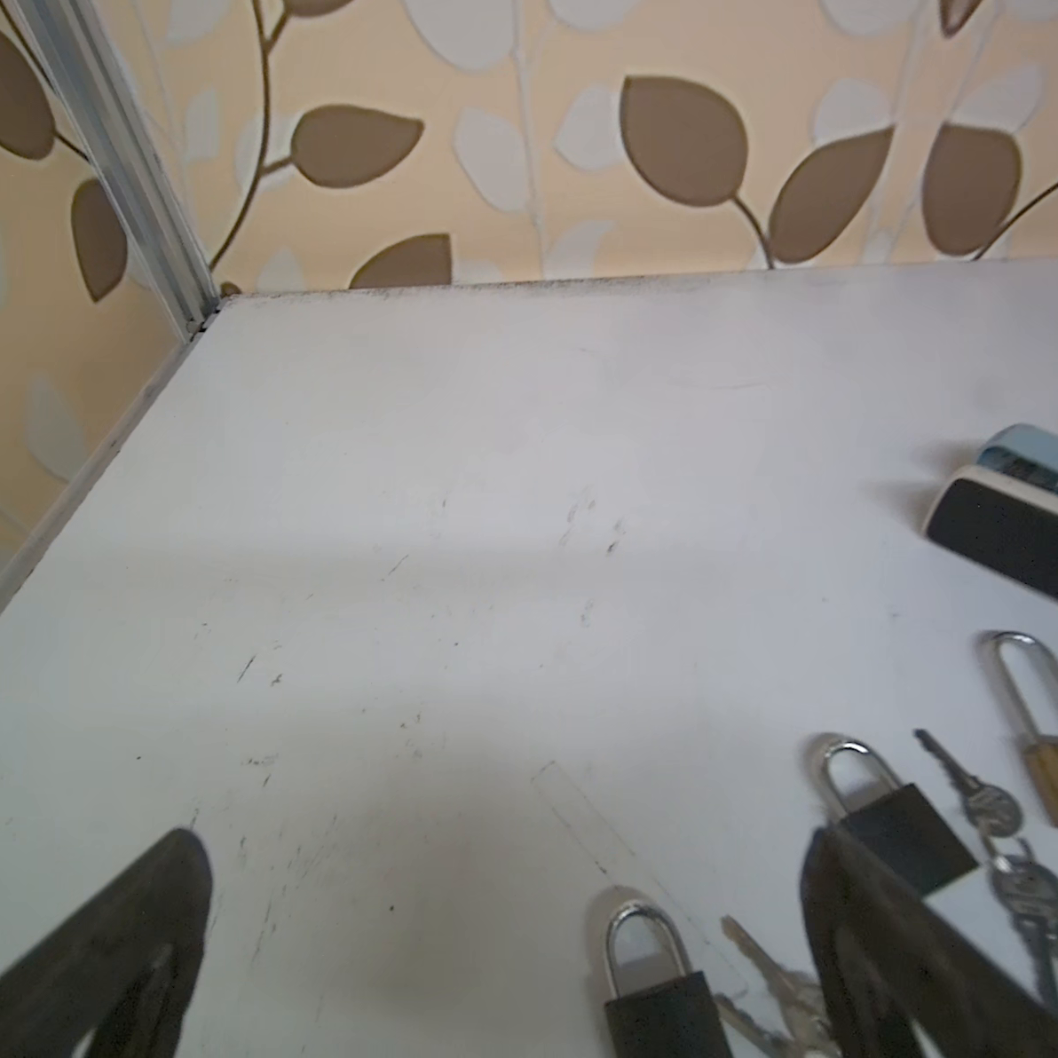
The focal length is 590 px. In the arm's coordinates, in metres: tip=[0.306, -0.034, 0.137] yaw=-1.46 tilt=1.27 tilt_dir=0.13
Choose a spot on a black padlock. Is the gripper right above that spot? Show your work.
Black padlock: at (666, 1022)
Where the gripper would land: (527, 1020)
Error right in the image ≈ 0.041 m
Error up in the image ≈ -0.003 m
Image right, in the arm's axes = (cos(yaw), sin(yaw)) = (cos(-1.46), sin(-1.46)) = (0.111, -0.994)
Image up, in the arm's axes = (-sin(yaw), cos(yaw)) = (0.994, 0.111)
Move = error right × image right + error up × image up = 0.041 × (0.111, -0.994) + (-0.003) × (0.994, 0.111) = (0.002, -0.041) m
New position = tip + move = (0.306, -0.034) + (0.002, -0.041) = (0.308, -0.075) m
Distance to move = √(0.002² + (-0.041)²) = 0.041 m
Lined up (within 0.02 m)? 0.041 ≥ 0.02, so no
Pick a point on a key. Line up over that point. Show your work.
Key: at (991, 808)
Where the gripper would land: (527, 1020)
Error right in the image ≈ 0.166 m
Error up in the image ≈ 0.052 m
Image right, in the arm's axes = (cos(yaw), sin(yaw)) = (cos(-1.46), sin(-1.46)) = (0.111, -0.994)
Image up, in the arm's axes = (-sin(yaw), cos(yaw)) = (0.994, 0.111)
Move = error right × image right + error up × image up = 0.166 × (0.111, -0.994) + 0.052 × (0.994, 0.111) = (0.070, -0.159) m
New position = tip + move = (0.306, -0.034) + (0.070, -0.159) = (0.376, -0.193) m
Distance to move = √(0.070² + (-0.159)²) = 0.174 m
Lined up before the move (within 0.02 m)? 0.174 ≥ 0.02, so no
